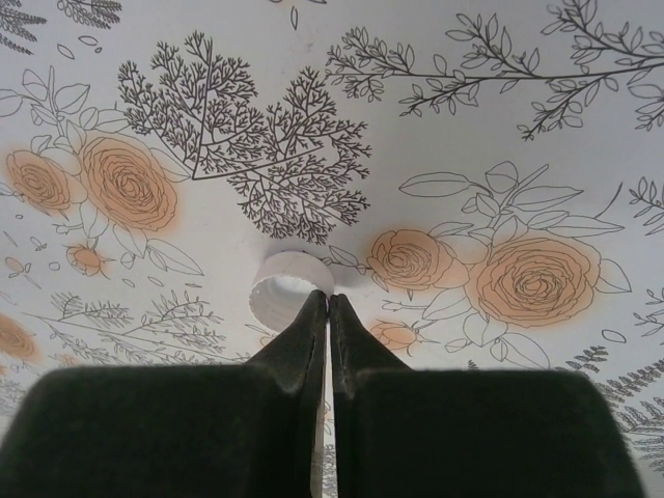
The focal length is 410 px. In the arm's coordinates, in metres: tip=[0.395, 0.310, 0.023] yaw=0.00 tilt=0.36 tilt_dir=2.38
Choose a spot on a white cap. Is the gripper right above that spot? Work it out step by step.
White cap: pixel (288, 275)
Spot straight below the gripper: (335, 285)
Offset right in the image: about -0.014 m
Offset up in the image: about 0.010 m
Image right, in the arm's axes = (cos(yaw), sin(yaw)) = (cos(0.00), sin(0.00)) = (1.000, 0.000)
Image up, in the arm's axes = (-sin(yaw), cos(yaw)) = (0.000, 1.000)
Move = offset right * image right + offset up * image up = -0.014 * (1.000, 0.000) + 0.010 * (0.000, 1.000) = (-0.014, 0.010) m
Goal = tip + move = (0.395, 0.310) + (-0.014, 0.010) = (0.381, 0.320) m
Length of the move = sqrt((-0.014)^2 + 0.010^2) = 0.017 m
Lined up (within 0.02 m)? 0.017 < 0.02, so yes
